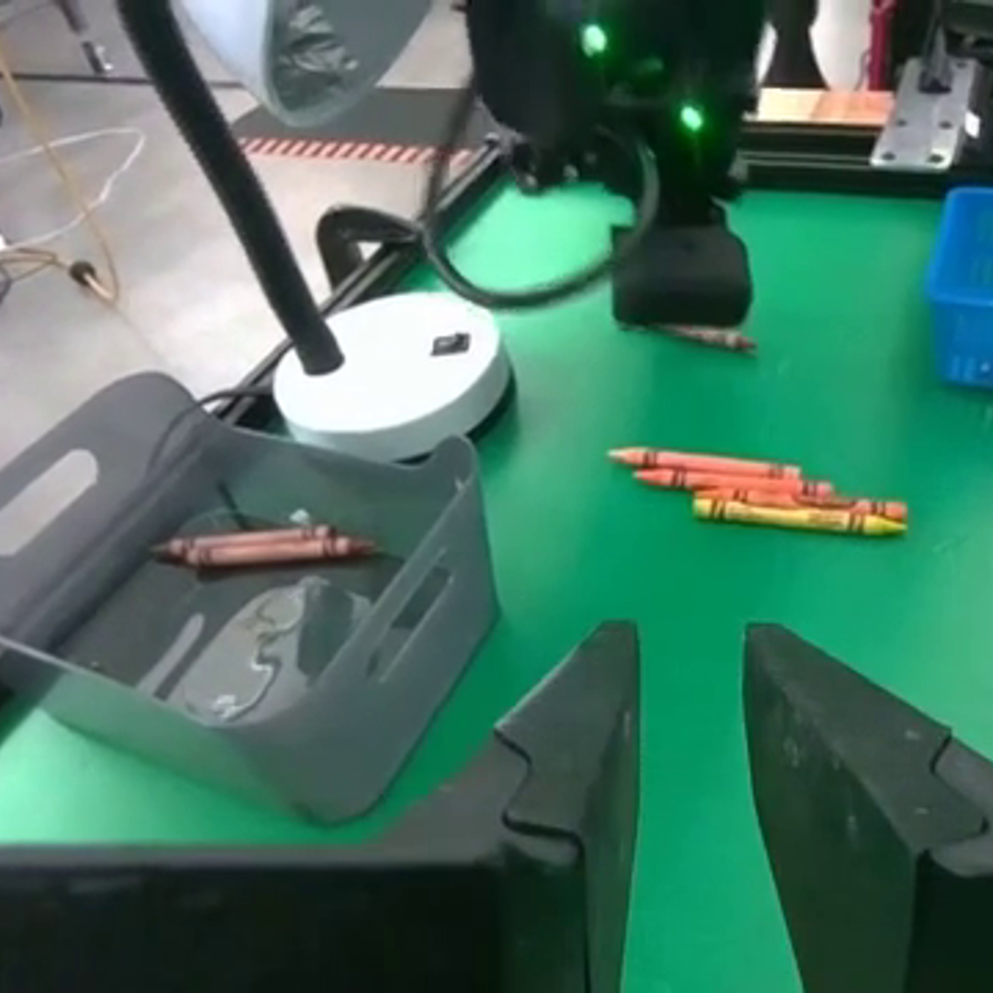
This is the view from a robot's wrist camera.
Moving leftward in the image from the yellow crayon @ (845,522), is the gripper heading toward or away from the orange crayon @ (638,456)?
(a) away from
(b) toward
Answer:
(b)
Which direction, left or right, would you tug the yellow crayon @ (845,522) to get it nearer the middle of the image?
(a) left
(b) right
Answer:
(a)
